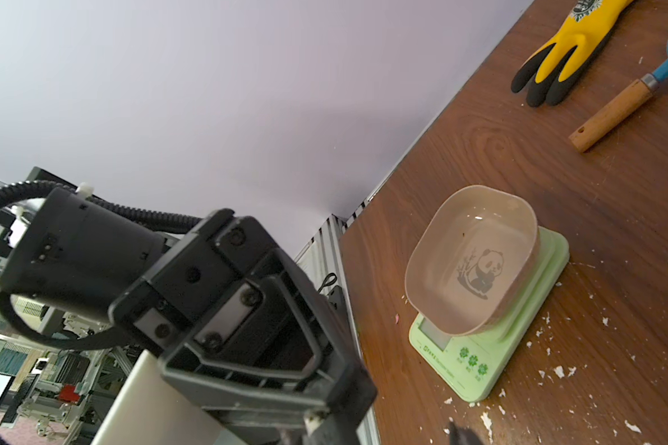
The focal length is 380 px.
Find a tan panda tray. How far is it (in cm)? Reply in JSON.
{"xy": [471, 264], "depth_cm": 41.7}
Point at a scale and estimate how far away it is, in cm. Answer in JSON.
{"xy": [467, 360], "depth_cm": 38.7}
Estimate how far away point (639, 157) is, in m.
0.360
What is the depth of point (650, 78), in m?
0.363
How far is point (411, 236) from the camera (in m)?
0.578
